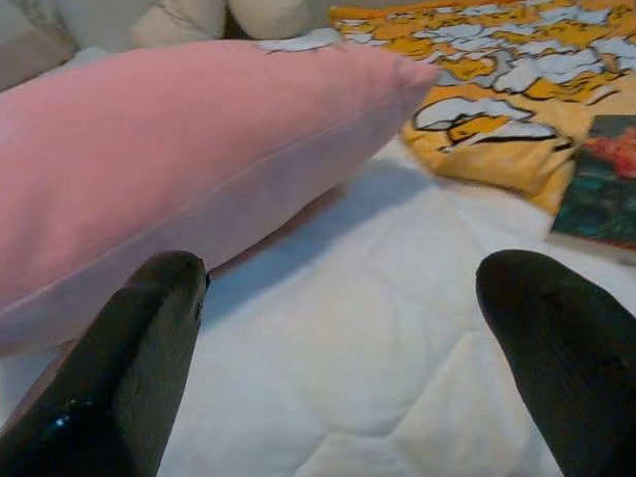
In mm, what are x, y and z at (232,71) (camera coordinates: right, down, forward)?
(-61, -120, 301)

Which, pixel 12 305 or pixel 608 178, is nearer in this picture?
pixel 12 305

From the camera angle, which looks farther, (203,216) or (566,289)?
(203,216)

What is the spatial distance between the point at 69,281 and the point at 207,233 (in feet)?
0.271

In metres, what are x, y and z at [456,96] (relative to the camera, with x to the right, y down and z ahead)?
(0.197, -0.202, 0.596)

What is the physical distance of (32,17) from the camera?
106.5cm

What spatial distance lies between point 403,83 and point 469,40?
2.103 ft

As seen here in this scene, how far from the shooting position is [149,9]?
1.080 m

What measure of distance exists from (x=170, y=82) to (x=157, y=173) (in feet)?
0.248

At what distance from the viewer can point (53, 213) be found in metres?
0.221

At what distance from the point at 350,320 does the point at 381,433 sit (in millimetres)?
75

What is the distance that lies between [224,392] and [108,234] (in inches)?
4.71

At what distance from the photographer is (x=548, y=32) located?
85.0cm

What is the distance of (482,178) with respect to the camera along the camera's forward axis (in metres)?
0.402

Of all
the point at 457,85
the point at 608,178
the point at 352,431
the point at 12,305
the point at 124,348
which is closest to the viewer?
the point at 124,348

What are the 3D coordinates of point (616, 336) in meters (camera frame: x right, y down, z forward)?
(0.046, 0.015, 0.065)

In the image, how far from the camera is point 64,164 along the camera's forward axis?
0.771 feet

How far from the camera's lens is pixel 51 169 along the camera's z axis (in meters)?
0.232

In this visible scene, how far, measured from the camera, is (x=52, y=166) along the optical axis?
0.765 feet

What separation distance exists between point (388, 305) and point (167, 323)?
244 millimetres

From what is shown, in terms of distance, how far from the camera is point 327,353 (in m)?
0.282

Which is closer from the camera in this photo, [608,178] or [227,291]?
[227,291]

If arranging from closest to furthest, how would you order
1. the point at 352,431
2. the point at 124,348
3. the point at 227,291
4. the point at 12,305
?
1. the point at 124,348
2. the point at 12,305
3. the point at 352,431
4. the point at 227,291
